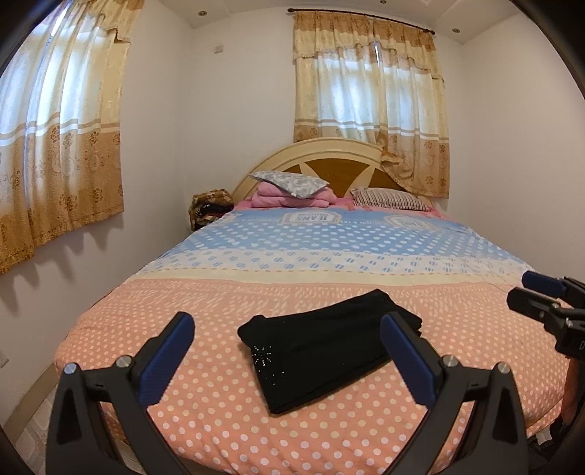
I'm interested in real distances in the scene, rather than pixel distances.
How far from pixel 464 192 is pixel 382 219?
1.44 m

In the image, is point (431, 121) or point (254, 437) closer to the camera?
point (254, 437)

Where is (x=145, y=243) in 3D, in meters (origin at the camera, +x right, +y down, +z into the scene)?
(-1.060, -0.057, 1.470)

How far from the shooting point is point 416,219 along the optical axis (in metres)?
1.26

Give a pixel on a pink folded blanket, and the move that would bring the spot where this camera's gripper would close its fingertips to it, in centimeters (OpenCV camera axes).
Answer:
(272, 200), offset (-8.9, -36.7, 134.7)

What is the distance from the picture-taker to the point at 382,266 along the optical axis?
0.64 metres

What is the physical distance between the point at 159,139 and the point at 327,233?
158.3 cm

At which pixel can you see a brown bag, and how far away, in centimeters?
(210, 208), 170.5 centimeters

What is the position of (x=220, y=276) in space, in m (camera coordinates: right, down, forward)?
(-0.178, 0.070, 0.592)

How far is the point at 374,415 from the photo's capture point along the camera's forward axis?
0.21 meters

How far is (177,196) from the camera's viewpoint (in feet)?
6.16

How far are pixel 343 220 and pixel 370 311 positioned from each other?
0.85m

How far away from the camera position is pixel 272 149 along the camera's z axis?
185.5 cm

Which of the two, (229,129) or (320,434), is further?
(229,129)

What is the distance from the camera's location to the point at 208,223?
66.30 inches

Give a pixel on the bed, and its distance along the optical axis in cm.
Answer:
(219, 402), 24.3 cm

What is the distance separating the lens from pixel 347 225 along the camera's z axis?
106.9 cm

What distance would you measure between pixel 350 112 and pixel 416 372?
2.11m

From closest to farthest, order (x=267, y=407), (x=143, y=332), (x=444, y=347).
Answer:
(x=267, y=407), (x=444, y=347), (x=143, y=332)

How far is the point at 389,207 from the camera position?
61.13 inches
